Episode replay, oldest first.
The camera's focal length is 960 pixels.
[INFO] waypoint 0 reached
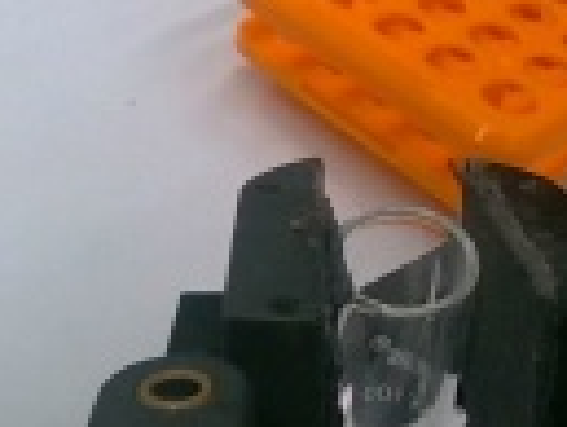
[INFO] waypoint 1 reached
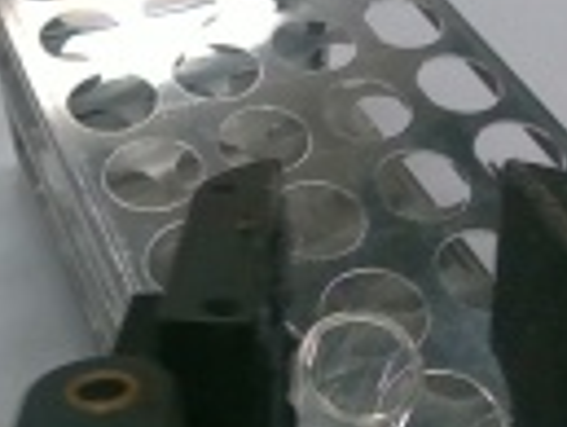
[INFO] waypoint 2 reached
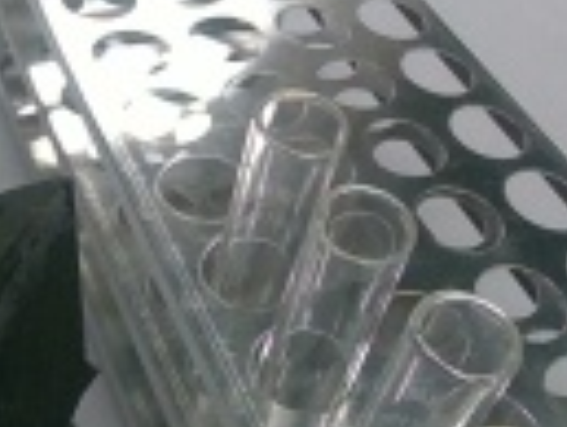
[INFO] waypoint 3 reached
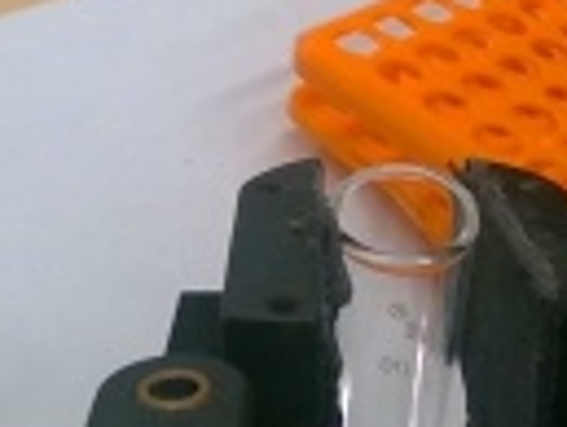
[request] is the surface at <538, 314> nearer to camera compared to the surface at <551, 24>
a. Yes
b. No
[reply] a.
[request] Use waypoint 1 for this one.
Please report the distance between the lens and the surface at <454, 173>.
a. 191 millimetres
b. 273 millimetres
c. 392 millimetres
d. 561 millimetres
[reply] a.
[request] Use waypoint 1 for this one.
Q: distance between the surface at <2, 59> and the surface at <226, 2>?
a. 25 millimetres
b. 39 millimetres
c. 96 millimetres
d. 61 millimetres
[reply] d.
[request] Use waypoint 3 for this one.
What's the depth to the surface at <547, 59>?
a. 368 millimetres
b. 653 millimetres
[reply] a.
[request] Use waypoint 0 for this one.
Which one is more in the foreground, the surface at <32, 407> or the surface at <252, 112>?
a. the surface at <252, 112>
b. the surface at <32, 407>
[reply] b.
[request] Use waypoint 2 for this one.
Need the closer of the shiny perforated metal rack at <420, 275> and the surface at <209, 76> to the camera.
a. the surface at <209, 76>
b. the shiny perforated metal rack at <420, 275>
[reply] b.
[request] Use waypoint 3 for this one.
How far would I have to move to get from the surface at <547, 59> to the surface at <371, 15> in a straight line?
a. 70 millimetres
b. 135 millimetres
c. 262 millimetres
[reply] a.
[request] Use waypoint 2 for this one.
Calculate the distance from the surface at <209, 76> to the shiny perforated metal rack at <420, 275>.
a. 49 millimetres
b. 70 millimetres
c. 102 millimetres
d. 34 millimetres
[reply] b.
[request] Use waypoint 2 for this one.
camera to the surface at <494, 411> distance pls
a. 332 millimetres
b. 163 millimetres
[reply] b.
